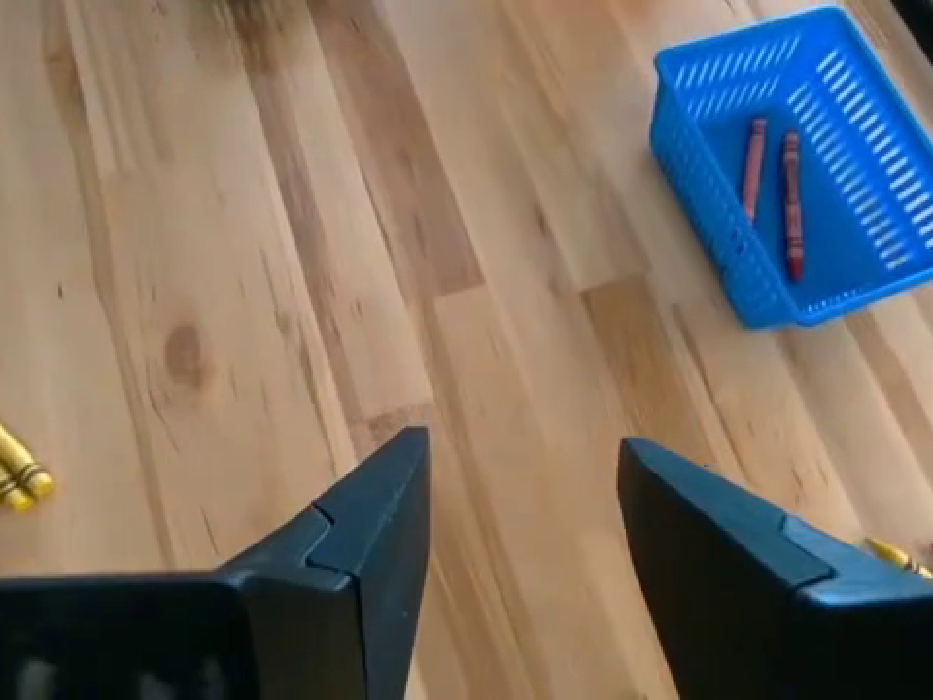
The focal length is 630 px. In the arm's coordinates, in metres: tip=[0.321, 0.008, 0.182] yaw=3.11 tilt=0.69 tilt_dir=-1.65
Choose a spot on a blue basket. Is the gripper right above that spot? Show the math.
Blue basket: at (860, 214)
Where the gripper would land: (489, 526)
Gap right in the image ≈ 0.205 m
Gap up in the image ≈ 0.166 m
Image right, in the arm's axes = (cos(yaw), sin(yaw)) = (cos(3.11), sin(3.11)) = (-1.000, 0.032)
Image up, in the arm's axes = (-sin(yaw), cos(yaw)) = (-0.032, -1.000)
Move = gap right × image right + gap up × image up = 0.205 × (-1.000, 0.032) + 0.166 × (-0.032, -1.000) = (-0.210, -0.159) m
Target = tip + move = (0.321, 0.008) + (-0.210, -0.159) = (0.111, -0.151) m
Distance to move = √((-0.210)² + (-0.159)²) = 0.263 m
Lined up (within 0.02 m)? 0.263 ≥ 0.02, so no
